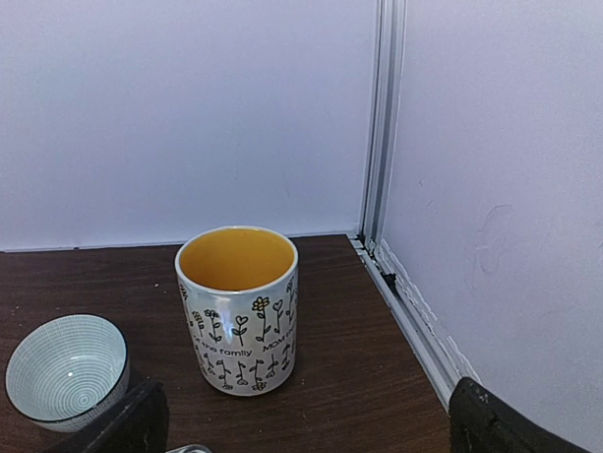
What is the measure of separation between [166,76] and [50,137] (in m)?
0.203

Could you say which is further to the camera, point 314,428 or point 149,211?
point 149,211

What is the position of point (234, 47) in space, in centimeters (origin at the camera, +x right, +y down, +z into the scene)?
(-8.8, -23.3, 38.8)

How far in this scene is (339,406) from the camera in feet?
0.818

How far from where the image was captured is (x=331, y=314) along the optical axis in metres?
0.352

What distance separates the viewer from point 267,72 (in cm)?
41.1

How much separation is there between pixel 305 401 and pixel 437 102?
0.338m

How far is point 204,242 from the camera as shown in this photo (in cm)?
25.4

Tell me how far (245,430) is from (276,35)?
443 millimetres

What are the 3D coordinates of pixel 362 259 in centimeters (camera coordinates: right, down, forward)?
(8.6, 4.6, 46.4)

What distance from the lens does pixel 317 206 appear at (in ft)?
1.688

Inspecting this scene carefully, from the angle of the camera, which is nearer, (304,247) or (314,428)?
(314,428)

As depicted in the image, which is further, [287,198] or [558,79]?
[287,198]

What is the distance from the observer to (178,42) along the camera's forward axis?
0.371 metres

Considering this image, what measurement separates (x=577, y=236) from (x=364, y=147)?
13.50 inches

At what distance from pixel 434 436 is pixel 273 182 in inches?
15.10

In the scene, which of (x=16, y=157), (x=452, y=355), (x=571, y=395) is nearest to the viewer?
(x=571, y=395)

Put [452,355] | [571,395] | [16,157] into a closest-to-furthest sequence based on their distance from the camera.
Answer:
[571,395] → [452,355] → [16,157]

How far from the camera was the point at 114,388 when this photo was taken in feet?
0.611

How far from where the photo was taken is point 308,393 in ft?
0.858

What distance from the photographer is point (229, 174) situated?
0.467 metres

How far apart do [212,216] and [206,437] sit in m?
0.333

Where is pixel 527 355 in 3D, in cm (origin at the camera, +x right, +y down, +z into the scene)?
(19.5, 11.2, 22.7)
